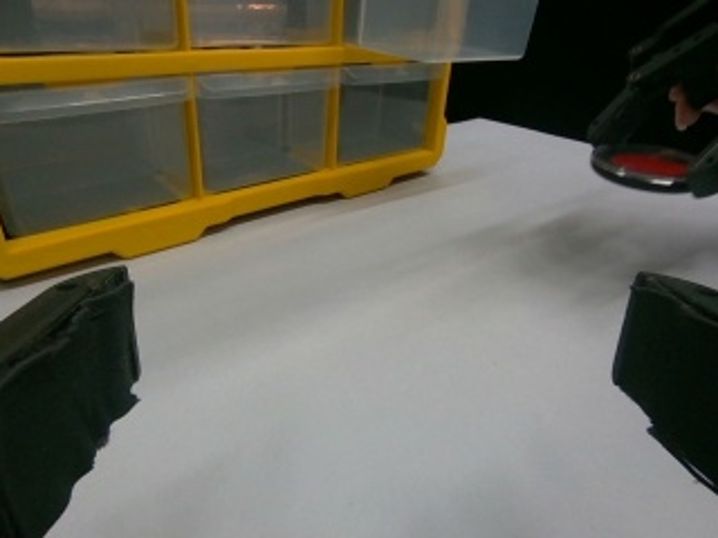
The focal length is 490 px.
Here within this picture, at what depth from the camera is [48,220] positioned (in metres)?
0.274

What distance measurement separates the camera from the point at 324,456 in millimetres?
185

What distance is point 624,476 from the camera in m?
0.189

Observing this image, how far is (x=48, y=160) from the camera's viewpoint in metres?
0.262

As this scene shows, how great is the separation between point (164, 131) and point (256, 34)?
0.090 m

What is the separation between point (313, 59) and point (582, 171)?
33.2cm

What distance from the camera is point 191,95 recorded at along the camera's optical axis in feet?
0.974

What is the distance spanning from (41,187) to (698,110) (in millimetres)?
405

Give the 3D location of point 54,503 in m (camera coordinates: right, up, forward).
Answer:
(-0.044, -0.034, 0.067)

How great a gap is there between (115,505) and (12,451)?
121 millimetres

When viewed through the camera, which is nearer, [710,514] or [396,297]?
[710,514]

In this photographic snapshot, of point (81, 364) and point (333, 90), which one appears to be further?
point (333, 90)

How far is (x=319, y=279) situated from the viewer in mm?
300

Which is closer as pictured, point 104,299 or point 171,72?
point 104,299

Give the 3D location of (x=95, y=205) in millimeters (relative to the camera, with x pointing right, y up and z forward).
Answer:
(-162, 39, 289)

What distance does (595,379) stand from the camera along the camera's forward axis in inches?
9.31

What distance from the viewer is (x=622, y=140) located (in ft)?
1.008

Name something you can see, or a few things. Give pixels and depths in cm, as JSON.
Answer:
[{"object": "disc", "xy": [654, 169], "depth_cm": 27.3}]
